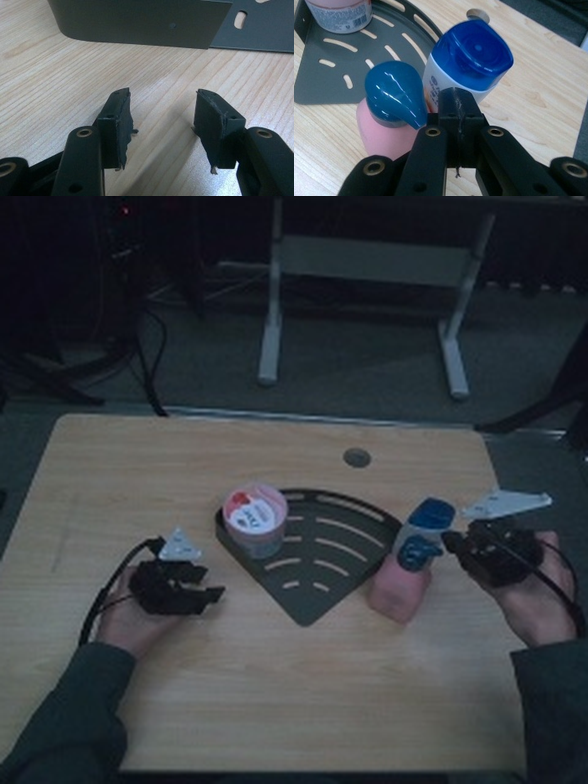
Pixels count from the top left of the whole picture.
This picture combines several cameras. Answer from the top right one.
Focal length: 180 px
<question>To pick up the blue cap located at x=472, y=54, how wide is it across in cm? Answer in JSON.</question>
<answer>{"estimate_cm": 4.1}</answer>
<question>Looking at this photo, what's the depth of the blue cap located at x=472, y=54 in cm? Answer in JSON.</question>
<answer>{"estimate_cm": 10.3}</answer>
